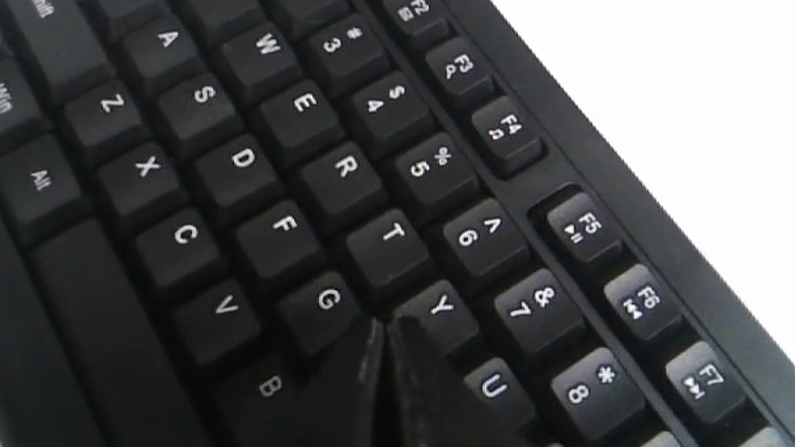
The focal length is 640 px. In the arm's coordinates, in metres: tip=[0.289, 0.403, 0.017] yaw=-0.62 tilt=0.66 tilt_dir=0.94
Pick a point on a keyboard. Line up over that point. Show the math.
Keyboard: pixel (241, 141)
Spot straight below the gripper: (382, 398)
Error right in the image ≈ -0.032 m
Error up in the image ≈ 0.056 m
Image right, in the arm's axes = (cos(yaw), sin(yaw)) = (cos(-0.62), sin(-0.62)) = (0.814, -0.581)
Image up, in the arm's axes = (-sin(yaw), cos(yaw)) = (0.581, 0.814)
Move = error right * image right + error up * image up = -0.032 * (0.814, -0.581) + 0.056 * (0.581, 0.814) = (0.006, 0.064) m
Goal = tip + move = (0.289, 0.403) + (0.006, 0.064) = (0.295, 0.467) m
Length of the move = sqrt(0.006^2 + 0.064^2) = 0.064 m
Lined up already (within 0.02 m)? 0.064 >= 0.02, so no
